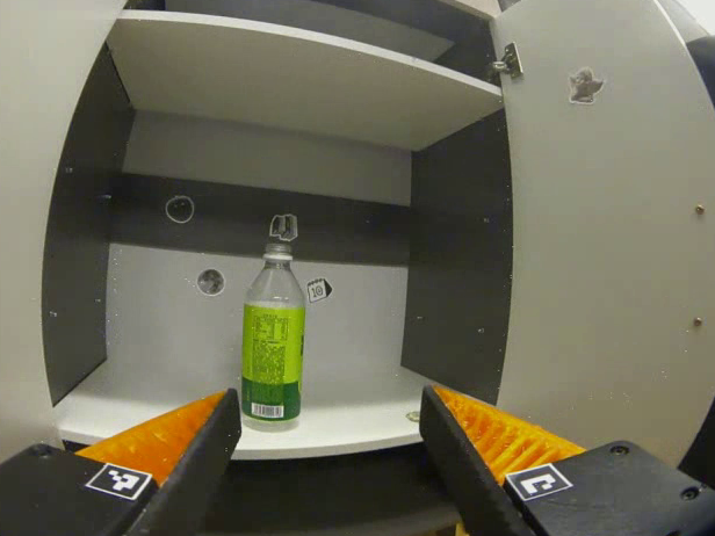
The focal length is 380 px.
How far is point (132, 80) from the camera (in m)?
0.380
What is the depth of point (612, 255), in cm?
26.6
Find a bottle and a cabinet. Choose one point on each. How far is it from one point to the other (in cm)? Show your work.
Bottle: at (273, 342), depth ≈ 31.6 cm
Cabinet: at (301, 73), depth ≈ 39.4 cm
Gap in the image plane ≈ 31.7 cm
Depth gap = 39.4 - 31.6 = 7.8 cm
Straight-line distance = √(gap in the image plane² + depth gap²) = √(31.7² + 7.8²) = 32.6 cm
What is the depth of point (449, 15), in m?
0.444
